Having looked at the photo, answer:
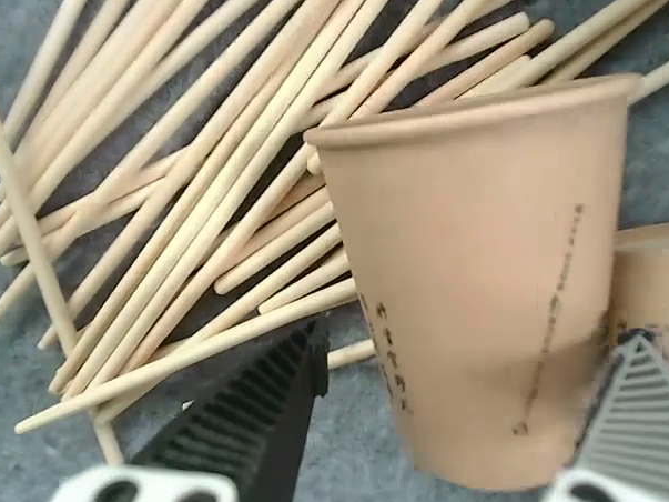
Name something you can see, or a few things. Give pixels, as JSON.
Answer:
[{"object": "brown paper cup", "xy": [487, 279]}]

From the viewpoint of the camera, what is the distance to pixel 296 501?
183 mm

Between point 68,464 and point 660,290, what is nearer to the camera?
point 660,290

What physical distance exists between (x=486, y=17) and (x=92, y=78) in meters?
0.123

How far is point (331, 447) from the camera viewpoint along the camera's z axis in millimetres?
180

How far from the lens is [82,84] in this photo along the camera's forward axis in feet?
0.515

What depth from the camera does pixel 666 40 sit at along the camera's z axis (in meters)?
0.154

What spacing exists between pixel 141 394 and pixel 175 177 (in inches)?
3.06

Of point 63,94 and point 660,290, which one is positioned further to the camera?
point 63,94

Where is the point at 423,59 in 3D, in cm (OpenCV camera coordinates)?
(2.7, -5.8, 15.4)

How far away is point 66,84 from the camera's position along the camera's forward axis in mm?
157

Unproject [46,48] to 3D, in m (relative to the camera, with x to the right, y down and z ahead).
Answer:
(-0.090, -0.063, 0.158)

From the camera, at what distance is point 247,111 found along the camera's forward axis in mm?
154

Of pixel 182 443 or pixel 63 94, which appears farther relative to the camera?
pixel 63 94

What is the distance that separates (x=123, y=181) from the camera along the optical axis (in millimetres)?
160

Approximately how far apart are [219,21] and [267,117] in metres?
0.032

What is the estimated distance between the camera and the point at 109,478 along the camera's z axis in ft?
0.245

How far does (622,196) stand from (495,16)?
7.0 centimetres
